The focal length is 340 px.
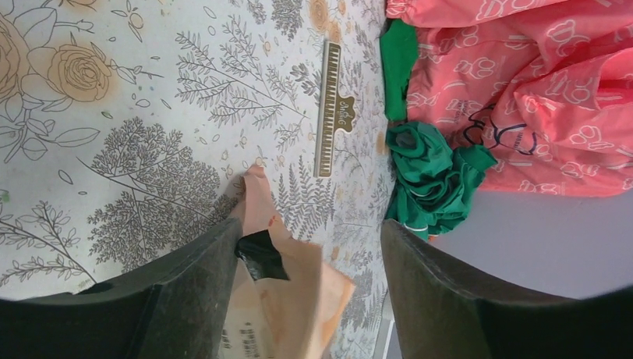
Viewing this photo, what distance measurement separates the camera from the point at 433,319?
8.7 centimetres

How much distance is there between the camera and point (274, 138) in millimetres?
305

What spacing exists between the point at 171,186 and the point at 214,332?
126 millimetres

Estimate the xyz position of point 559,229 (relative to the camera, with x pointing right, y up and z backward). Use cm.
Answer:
(50.3, -10.3, -68.6)

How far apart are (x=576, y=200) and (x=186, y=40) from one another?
78.8 centimetres

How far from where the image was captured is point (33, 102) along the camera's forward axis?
147 mm

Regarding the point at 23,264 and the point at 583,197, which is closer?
the point at 23,264

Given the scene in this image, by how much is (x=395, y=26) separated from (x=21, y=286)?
53.1 centimetres

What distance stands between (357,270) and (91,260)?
0.417 m

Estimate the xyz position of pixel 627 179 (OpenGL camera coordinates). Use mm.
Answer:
(570, 1, -607)

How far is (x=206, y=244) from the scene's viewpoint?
4.27 inches

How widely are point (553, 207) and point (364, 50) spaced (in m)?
0.549

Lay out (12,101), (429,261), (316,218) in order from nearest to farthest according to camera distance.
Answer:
(429,261)
(12,101)
(316,218)

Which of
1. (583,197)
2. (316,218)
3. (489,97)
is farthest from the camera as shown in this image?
(583,197)

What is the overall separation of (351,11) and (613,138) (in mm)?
478

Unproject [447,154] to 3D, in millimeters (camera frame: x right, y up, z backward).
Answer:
(246, 48, -632)

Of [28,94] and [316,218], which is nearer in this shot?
[28,94]

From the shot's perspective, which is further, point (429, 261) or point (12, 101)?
point (12, 101)

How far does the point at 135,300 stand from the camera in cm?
6.4

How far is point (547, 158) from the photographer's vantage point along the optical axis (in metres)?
0.631

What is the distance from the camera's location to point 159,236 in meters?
0.210

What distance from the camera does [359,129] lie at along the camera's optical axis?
47.6 centimetres

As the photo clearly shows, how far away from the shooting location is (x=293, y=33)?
312 mm
